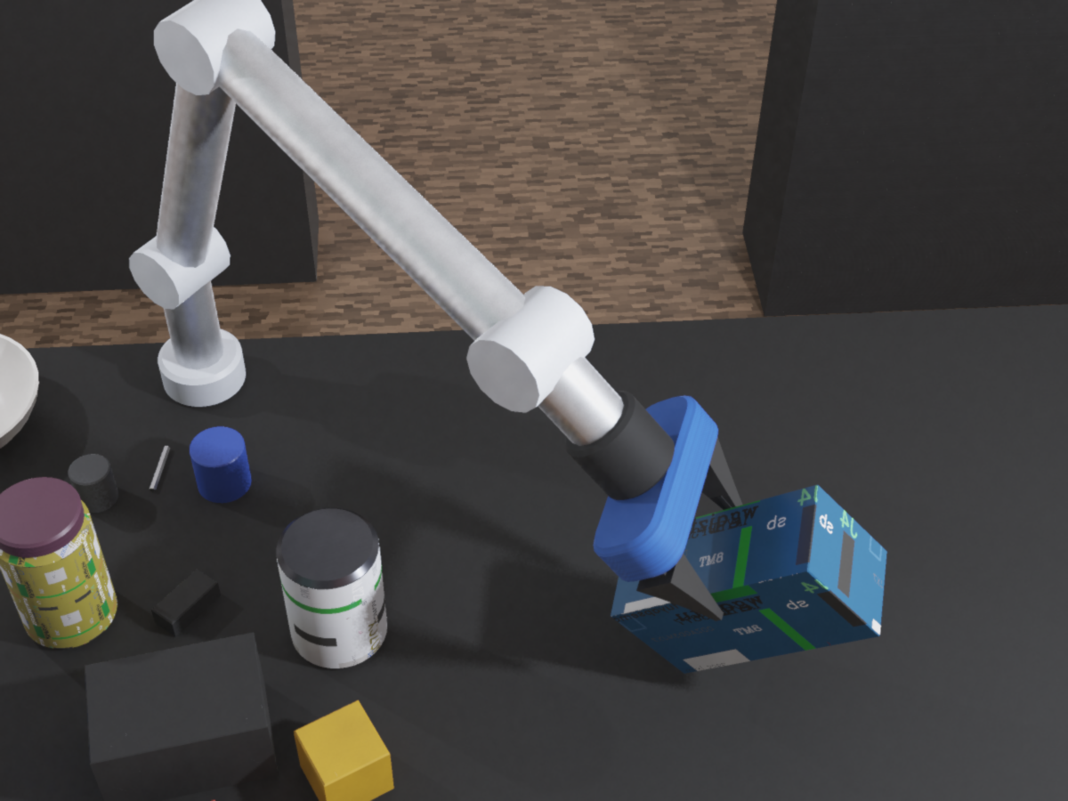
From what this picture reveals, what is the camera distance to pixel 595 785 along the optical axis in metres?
1.071

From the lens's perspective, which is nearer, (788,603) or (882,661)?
(788,603)

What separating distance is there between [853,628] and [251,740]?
16.48 inches

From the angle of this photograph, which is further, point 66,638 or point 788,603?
point 66,638

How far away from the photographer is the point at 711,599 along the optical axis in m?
1.005

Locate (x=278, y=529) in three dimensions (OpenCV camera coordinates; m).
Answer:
(-0.210, 0.106, 1.228)

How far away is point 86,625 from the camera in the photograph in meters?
1.129

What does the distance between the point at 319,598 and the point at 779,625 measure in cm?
32.3

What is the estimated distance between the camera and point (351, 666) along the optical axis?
1.132 m

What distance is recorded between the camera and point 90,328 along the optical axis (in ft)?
8.279

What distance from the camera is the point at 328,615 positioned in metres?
1.080

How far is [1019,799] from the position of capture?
3.504ft

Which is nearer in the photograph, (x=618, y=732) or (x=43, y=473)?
(x=618, y=732)

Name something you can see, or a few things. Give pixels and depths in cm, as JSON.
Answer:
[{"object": "box", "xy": [766, 585], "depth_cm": 98.2}, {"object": "cylinder", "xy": [220, 465], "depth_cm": 121.2}]

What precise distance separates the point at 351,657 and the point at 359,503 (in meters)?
0.164

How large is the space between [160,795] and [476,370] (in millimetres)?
391

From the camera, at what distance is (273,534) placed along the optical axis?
1224 mm

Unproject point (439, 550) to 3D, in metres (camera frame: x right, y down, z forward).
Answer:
(-0.077, 0.122, 1.215)
